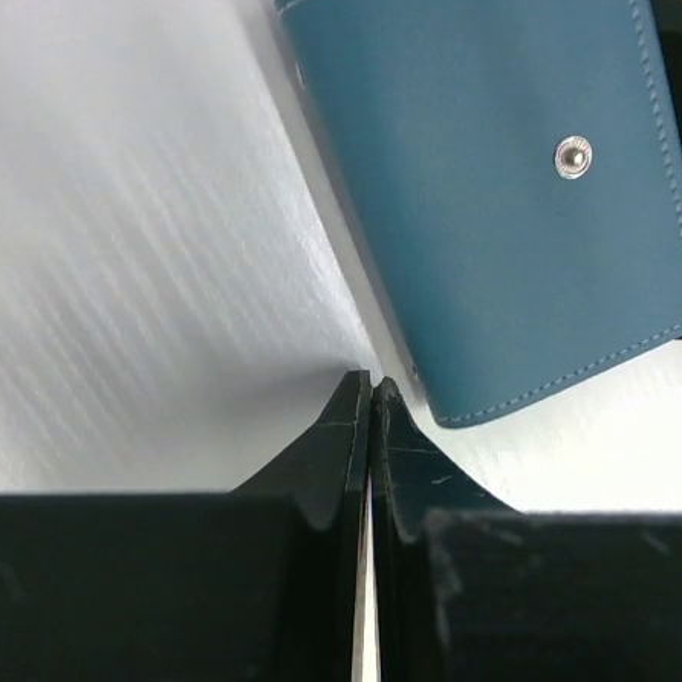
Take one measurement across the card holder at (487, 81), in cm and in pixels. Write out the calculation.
Real size ≈ 7.3 cm
Edges: (356, 213), (670, 99)
Size in pixels = √((670 − 356)² + (213 − 99)²) = 334 px
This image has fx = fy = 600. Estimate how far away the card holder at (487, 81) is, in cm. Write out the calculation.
Depth = focal length × real size ÷ size in pixels = 600 × 7.3 ÷ 334 = 13.1 cm
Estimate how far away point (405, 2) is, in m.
0.117
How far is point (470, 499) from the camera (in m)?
0.077
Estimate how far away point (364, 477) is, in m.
0.086
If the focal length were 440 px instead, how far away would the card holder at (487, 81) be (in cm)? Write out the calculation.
Depth = focal length × real size ÷ size in pixels = 440 × 7.3 ÷ 334 = 9.6 cm
